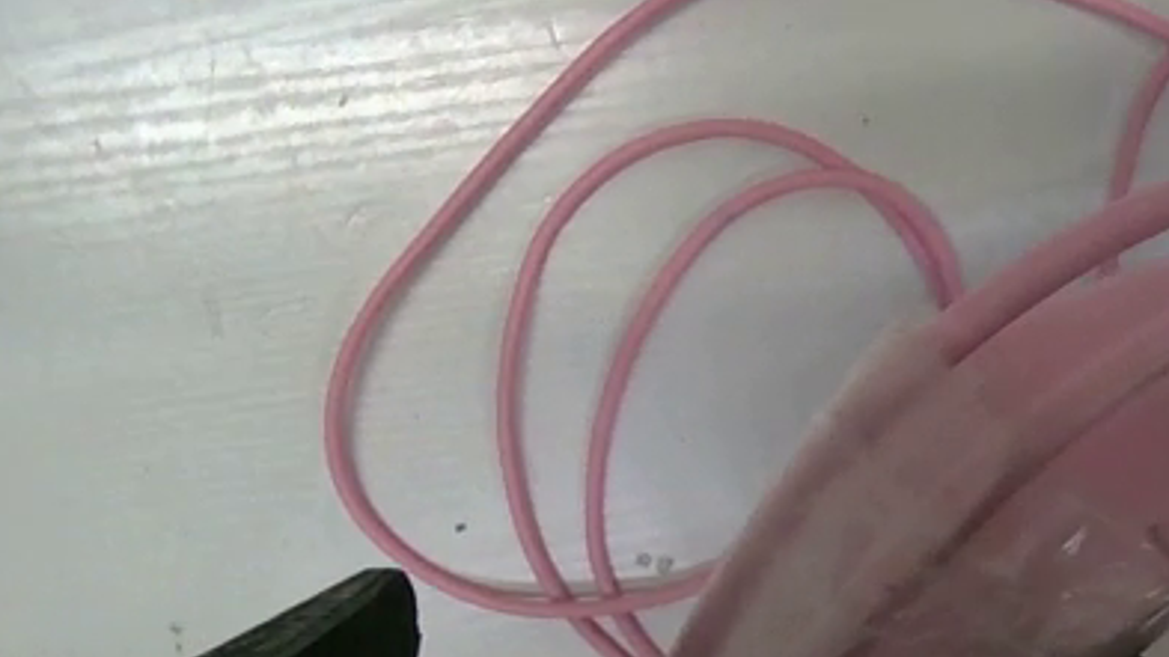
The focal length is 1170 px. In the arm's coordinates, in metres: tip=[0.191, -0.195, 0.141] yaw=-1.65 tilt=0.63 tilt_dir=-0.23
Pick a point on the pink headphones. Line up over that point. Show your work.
Pink headphones: at (1099, 444)
Going straight down, the gripper lands at: (661, 405)
Offset right in the picture ≈ 0.038 m
Offset up in the picture ≈ 0.028 m (measured in the arm's xy plane; from this camera angle, the point appears below the landing spot)
Picture right, in the arm's axes = (cos(yaw), sin(yaw)) = (cos(-1.65), sin(-1.65)) = (-0.079, -0.997)
Picture up, in the arm's axes = (-sin(yaw), cos(yaw)) = (0.997, -0.079)
Move = offset right × picture right + offset up × picture up = 0.038 × (-0.079, -0.997) + 0.028 × (0.997, -0.079) = (0.025, -0.040) m
Target = tip + move = (0.191, -0.195) + (0.025, -0.040) = (0.216, -0.235) m
Length of the move = √(0.025² + (-0.040)²) = 0.047 m
Lined up before the move (within 0.02 m)? 0.047 ≥ 0.02, so no
